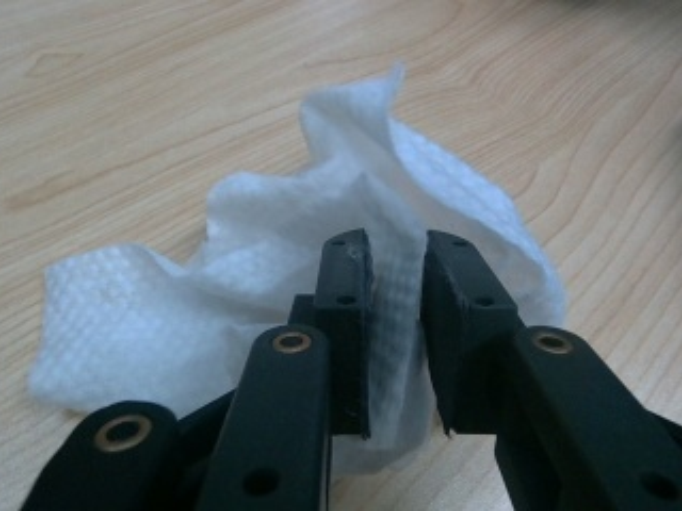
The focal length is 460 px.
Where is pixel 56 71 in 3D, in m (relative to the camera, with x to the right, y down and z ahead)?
(-0.107, -0.070, 0.176)

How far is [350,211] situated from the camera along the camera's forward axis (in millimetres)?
103

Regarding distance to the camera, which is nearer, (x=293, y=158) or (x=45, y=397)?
(x=45, y=397)

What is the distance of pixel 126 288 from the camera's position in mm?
108

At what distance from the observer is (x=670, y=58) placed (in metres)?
0.222

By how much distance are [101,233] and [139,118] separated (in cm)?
5.0

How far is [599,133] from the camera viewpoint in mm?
187

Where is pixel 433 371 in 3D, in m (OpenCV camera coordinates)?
(0.017, 0.022, 0.086)

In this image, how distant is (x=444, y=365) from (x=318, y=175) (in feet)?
0.164

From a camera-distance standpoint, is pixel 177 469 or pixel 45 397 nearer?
pixel 177 469

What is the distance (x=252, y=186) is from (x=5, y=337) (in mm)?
76

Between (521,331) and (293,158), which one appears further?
(293,158)

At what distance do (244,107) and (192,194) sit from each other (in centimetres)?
4.5

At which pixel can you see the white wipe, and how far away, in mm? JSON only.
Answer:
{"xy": [282, 243], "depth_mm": 115}

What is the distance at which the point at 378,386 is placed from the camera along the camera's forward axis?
3.53 inches

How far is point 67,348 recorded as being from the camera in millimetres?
100

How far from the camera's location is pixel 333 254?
3.68 inches

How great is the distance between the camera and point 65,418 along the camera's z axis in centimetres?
10.0
